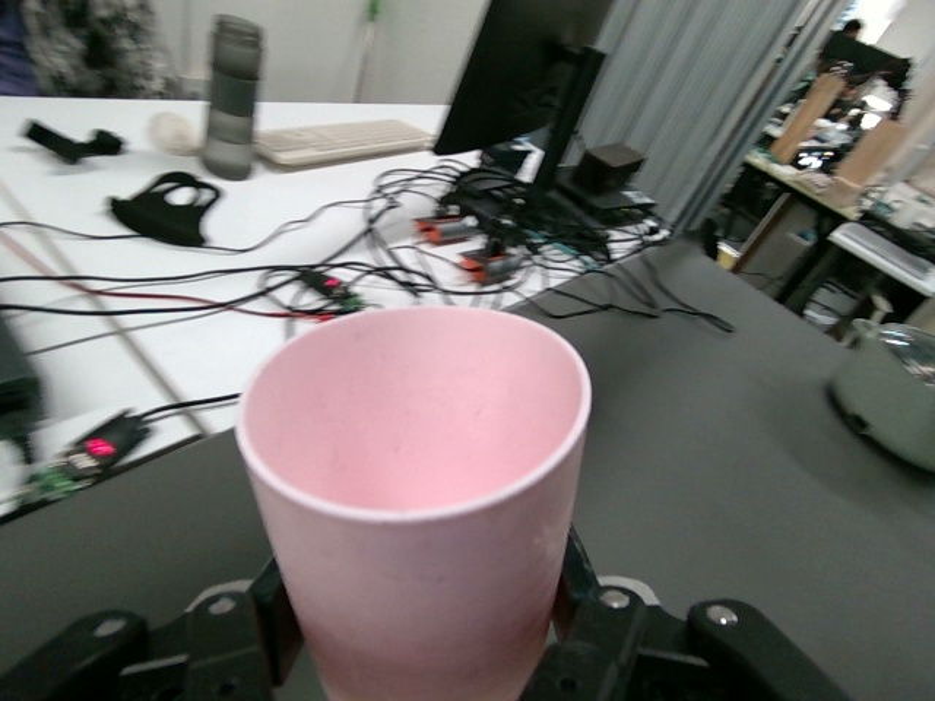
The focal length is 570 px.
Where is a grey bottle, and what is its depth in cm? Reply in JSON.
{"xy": [238, 37], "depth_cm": 75.6}
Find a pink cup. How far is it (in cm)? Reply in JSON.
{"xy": [411, 438], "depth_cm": 14.7}
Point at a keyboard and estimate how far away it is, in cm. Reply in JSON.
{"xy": [323, 145], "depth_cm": 101.9}
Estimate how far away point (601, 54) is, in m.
0.895
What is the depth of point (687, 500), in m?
0.667
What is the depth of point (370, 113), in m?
1.284
